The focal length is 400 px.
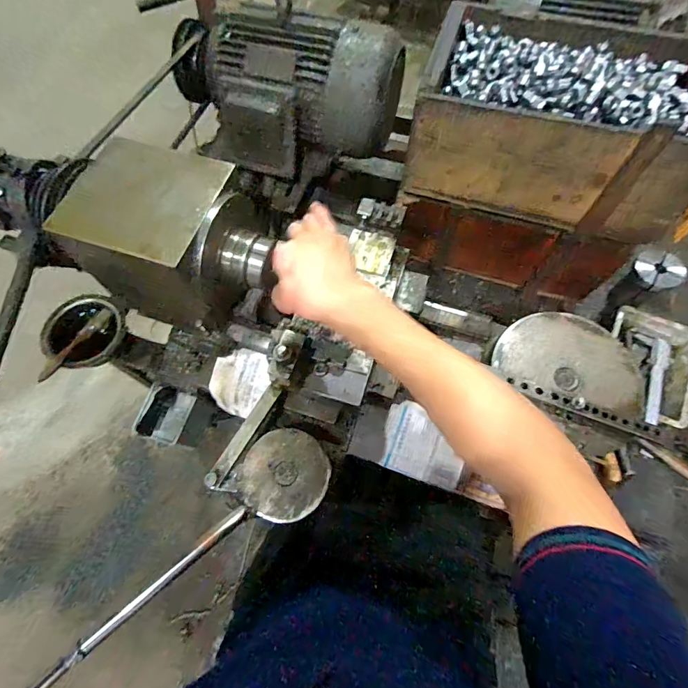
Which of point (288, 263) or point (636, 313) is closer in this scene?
point (288, 263)

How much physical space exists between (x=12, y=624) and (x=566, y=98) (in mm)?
1794

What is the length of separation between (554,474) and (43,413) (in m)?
1.667

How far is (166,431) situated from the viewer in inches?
27.64

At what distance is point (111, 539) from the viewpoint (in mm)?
1236

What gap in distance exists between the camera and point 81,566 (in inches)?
46.80

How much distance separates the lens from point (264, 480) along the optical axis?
0.453 metres

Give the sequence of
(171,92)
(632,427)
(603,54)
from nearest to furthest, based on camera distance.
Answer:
1. (632,427)
2. (603,54)
3. (171,92)

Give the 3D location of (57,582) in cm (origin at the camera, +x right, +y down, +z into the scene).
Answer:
(-86.2, 71.5, 118.8)

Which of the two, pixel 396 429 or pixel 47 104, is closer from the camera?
pixel 396 429

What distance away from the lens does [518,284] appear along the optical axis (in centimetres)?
70.4

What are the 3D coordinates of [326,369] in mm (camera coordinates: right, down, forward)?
(-21, 29, 472)

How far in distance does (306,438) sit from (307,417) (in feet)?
0.108

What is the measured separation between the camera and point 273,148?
0.641 m

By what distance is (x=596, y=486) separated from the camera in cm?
28.6

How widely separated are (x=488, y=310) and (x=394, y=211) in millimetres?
275

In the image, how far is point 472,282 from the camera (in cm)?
72.9

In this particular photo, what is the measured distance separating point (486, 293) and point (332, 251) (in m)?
0.445

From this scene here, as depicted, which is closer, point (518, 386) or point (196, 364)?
point (518, 386)

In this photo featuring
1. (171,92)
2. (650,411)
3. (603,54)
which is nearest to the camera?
(603,54)

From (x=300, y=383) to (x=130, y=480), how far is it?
111.3 centimetres

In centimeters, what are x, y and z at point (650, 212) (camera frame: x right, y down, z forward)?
(39.4, -16.9, 52.3)

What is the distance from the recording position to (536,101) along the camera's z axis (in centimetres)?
48.2
